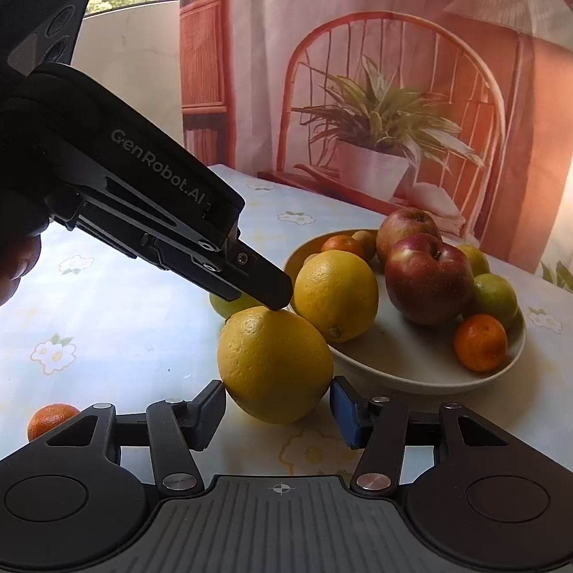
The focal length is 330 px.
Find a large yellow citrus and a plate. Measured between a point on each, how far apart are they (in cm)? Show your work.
Large yellow citrus: pixel (274, 361), depth: about 12.4 cm
Plate: pixel (401, 355), depth: about 20.8 cm
Difference in the image plane: about 8.5 cm
Depth difference = 20.8 - 12.4 = 8.4 cm
Straight-line distance = sqrt(difference in the image plane^2 + depth difference^2) = sqrt(8.5^2 + 8.4^2) = 12.0 cm
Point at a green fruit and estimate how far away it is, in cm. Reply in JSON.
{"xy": [494, 295], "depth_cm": 20.0}
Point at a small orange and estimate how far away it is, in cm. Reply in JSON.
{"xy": [480, 337], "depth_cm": 18.0}
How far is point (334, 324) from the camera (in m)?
0.189
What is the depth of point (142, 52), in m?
0.700
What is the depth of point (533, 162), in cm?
33.5
